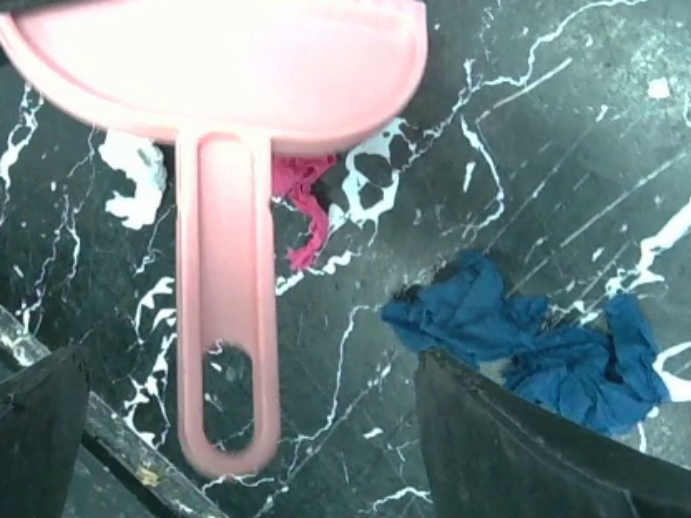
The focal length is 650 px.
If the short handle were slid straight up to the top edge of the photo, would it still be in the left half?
Yes.
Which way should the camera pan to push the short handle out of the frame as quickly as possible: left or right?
Right.
